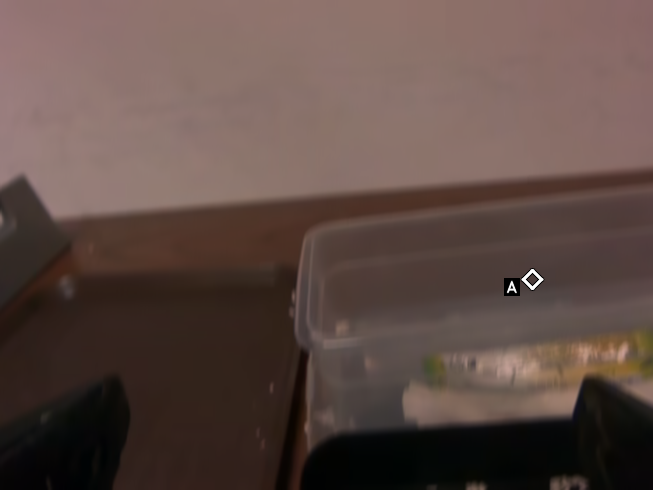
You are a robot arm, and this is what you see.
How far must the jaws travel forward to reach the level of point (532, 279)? 248 mm
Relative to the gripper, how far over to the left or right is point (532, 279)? right: 148 mm
